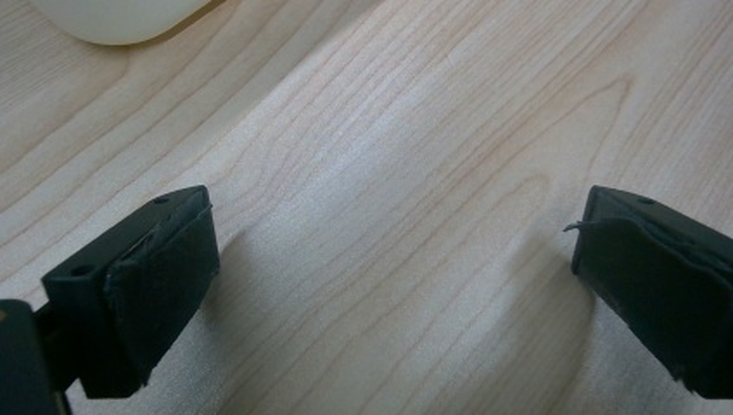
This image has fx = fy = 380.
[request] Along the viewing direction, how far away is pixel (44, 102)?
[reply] Maybe 11.6cm.
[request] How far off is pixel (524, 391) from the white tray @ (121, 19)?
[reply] Looks like 16.0cm.
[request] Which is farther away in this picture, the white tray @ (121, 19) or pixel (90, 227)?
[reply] The white tray @ (121, 19) is further away.
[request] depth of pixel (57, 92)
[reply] It's 11.7cm away.
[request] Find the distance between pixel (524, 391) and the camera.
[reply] It's roughly 8.6cm from the lens.
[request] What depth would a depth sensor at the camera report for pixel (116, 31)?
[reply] Close to 12.1cm.
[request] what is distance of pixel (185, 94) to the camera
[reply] About 11.7cm from the camera.
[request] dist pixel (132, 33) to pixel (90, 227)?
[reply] Roughly 6.5cm in a straight line.
